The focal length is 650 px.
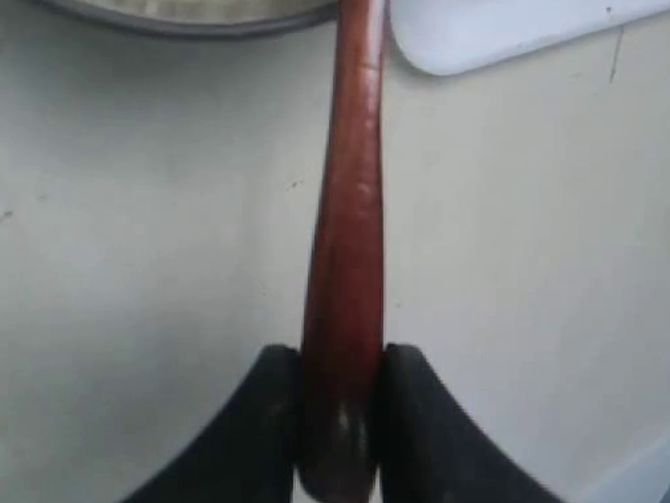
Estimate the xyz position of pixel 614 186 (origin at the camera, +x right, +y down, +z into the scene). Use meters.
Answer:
(0.148, -0.035, 0.345)

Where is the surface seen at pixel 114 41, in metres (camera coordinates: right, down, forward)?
(-0.057, -0.054, 0.168)

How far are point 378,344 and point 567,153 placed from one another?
22.6 centimetres

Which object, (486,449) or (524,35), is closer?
(486,449)

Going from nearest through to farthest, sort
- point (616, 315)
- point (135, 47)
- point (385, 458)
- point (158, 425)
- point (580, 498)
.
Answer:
1. point (385, 458)
2. point (135, 47)
3. point (158, 425)
4. point (616, 315)
5. point (580, 498)

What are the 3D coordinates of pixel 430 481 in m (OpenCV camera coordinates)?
(0.011, 0.026, 0.076)

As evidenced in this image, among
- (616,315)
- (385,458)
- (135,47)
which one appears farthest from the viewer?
(616,315)

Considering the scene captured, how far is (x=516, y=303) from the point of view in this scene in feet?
1.203

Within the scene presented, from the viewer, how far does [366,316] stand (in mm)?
109

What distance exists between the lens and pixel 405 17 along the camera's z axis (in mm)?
203

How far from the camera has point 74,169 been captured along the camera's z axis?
0.604 feet

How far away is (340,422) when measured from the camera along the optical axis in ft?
0.358

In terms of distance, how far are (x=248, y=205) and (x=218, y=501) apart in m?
0.160

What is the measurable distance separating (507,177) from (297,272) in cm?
10.7

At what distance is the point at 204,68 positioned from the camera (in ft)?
0.608

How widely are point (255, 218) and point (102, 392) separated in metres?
0.086

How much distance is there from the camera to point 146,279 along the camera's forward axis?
0.222 meters

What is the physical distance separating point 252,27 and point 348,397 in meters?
0.066

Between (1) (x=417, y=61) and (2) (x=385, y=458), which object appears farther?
(1) (x=417, y=61)

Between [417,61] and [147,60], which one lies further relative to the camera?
[417,61]

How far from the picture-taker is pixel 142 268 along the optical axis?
218mm

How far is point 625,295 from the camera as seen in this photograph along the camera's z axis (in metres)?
0.438

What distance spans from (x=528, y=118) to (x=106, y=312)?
0.600 feet
